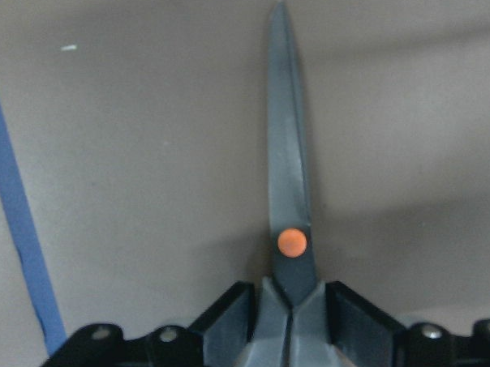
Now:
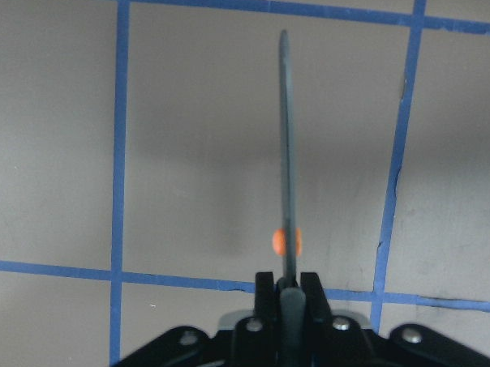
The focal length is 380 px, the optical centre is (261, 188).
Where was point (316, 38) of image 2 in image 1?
out of view
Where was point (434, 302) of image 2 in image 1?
out of view
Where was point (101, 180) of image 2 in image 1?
out of view
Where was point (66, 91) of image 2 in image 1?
out of view
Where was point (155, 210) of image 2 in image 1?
out of view
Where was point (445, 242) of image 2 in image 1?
out of view
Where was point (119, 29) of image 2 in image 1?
out of view
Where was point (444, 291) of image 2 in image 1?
out of view
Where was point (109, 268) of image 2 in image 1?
out of view
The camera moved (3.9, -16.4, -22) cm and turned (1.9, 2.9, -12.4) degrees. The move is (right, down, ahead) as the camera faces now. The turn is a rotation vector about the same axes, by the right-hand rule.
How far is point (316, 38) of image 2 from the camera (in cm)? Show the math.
Match in image 1: out of view, so can't triangulate
Estimated depth ≈ 30.7 cm
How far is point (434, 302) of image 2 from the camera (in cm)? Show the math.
Match in image 1: out of view, so can't triangulate
Estimated depth ≈ 34.8 cm
